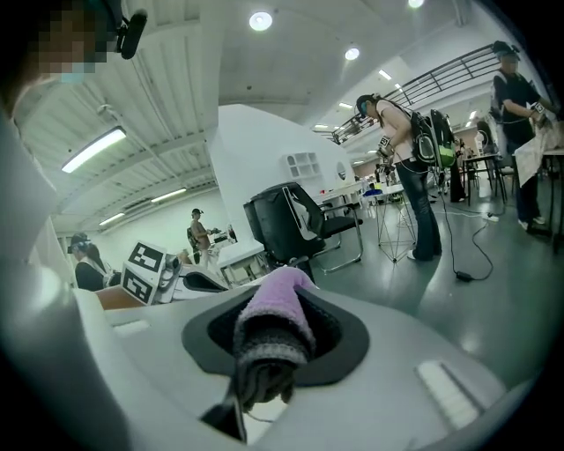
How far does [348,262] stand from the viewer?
130.4cm

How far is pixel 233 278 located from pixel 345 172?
13.550 ft

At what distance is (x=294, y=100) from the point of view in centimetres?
538.2

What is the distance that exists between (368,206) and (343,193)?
2.872 ft

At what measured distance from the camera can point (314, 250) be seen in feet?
5.787

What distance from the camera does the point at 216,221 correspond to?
4.696 metres

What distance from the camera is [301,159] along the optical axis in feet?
10.175

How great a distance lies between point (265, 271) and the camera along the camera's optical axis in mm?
1854

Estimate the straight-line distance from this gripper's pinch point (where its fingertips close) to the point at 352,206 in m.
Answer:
1.313

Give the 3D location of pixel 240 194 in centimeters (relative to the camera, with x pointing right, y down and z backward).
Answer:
(-56.9, -40.3, -192.8)

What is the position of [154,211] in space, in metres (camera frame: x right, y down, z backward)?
(-4.524, -0.343, -3.851)

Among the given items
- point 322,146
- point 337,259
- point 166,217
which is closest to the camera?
point 337,259

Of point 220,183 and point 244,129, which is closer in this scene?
point 220,183

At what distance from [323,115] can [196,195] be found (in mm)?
7385

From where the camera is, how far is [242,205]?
6.347ft

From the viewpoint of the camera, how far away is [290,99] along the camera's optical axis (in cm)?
526.1

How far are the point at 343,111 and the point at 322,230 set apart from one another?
28.945ft

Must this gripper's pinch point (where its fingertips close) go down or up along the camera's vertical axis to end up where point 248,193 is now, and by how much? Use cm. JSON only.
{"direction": "up", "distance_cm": 62.5}

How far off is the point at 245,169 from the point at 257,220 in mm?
1330

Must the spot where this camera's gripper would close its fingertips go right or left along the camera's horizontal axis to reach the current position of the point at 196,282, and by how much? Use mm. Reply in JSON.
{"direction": "left", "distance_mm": 147}

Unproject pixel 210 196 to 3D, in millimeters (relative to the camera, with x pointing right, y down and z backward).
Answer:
(-2530, -906, -4613)

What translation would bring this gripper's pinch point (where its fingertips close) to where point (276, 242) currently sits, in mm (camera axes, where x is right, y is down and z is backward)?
(-19, 213, -1527)

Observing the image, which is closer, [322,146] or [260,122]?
[260,122]

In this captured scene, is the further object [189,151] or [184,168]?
[184,168]

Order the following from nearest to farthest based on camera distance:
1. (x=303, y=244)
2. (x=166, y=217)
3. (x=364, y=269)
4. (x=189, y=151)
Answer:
(x=364, y=269)
(x=303, y=244)
(x=189, y=151)
(x=166, y=217)

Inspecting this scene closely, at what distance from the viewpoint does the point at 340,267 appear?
1302mm

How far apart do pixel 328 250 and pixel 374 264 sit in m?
0.704
